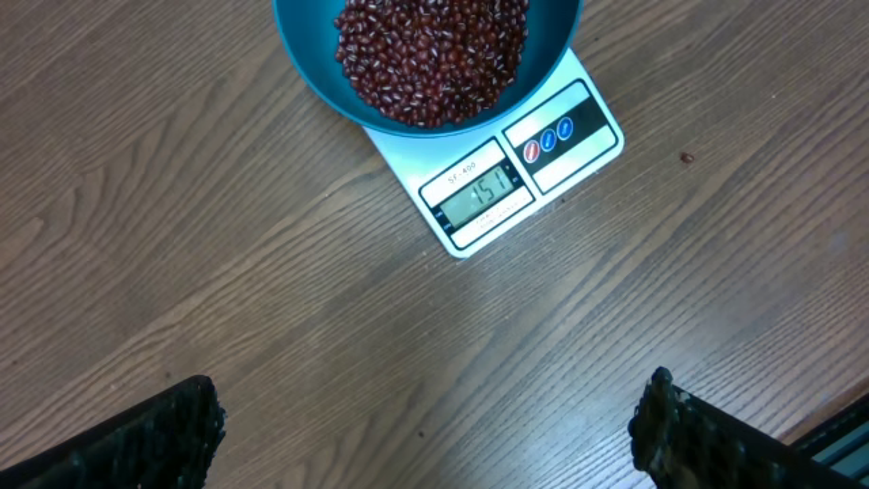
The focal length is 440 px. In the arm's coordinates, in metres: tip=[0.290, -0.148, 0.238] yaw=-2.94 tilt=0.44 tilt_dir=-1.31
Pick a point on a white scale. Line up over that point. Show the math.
White scale: at (481, 177)
Going straight down, the gripper lands at: (444, 285)
Offset right in the picture ≈ 0.027 m
Offset up in the picture ≈ 0.080 m
Picture right, in the arm's axes = (cos(yaw), sin(yaw)) = (cos(-2.94), sin(-2.94)) = (-0.980, -0.200)
Picture up, in the arm's axes = (-sin(yaw), cos(yaw)) = (0.200, -0.980)
Move = offset right × picture right + offset up × picture up = 0.027 × (-0.980, -0.200) + 0.080 × (0.200, -0.980) = (-0.010, -0.084) m
New position = tip + move = (0.290, -0.148) + (-0.010, -0.084) = (0.280, -0.232) m
Length of the move = √((-0.010)² + (-0.084)²) = 0.085 m
Lined up before the move (within 0.02 m)? 0.085 ≥ 0.02, so no
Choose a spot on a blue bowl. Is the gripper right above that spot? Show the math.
Blue bowl: at (306, 21)
Going straight down, the gripper lands at: (444, 285)
Offset right in the picture ≈ -0.084 m
Offset up in the picture ≈ 0.167 m
Picture right, in the arm's axes = (cos(yaw), sin(yaw)) = (cos(-2.94), sin(-2.94)) = (-0.980, -0.200)
Picture up, in the arm's axes = (-sin(yaw), cos(yaw)) = (0.200, -0.980)
Move = offset right × picture right + offset up × picture up = -0.084 × (-0.980, -0.200) + 0.167 × (0.200, -0.980) = (0.116, -0.147) m
New position = tip + move = (0.290, -0.148) + (0.116, -0.147) = (0.406, -0.295) m
Length of the move = √(0.116² + (-0.147)²) = 0.187 m
Lined up (within 0.02 m)? 0.187 ≥ 0.02, so no
